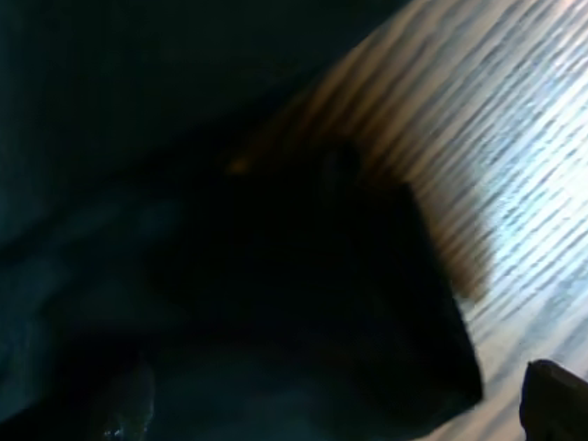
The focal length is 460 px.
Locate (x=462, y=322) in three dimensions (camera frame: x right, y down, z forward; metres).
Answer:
(0.040, 0.024, 0.104)

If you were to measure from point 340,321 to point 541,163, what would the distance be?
0.187 ft

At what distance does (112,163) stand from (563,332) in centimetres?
11.1

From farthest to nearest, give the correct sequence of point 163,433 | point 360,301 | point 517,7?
point 163,433
point 360,301
point 517,7

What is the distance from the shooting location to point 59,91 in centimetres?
9.2

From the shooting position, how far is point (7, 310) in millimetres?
119

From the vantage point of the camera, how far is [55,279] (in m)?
0.114

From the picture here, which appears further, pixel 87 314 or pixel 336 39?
pixel 87 314

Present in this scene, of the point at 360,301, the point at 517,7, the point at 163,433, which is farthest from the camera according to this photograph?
the point at 163,433

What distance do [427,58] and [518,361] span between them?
8.0 cm

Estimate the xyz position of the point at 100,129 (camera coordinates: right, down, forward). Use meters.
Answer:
(-0.038, -0.018, 0.094)

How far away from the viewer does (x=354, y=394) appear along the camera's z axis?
0.384ft

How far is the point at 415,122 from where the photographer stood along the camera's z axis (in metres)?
0.087

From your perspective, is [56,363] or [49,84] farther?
[56,363]

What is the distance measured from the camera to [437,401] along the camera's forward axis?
11.3 centimetres

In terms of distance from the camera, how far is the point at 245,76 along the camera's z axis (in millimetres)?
87

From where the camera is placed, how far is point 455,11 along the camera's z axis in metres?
0.077

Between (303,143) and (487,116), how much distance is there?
0.037m

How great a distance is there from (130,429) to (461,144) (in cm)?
8.4

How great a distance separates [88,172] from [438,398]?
0.097m

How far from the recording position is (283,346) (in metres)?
0.113

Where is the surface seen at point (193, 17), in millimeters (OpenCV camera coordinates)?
(-18, -36, 83)

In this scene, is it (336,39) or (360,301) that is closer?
(336,39)
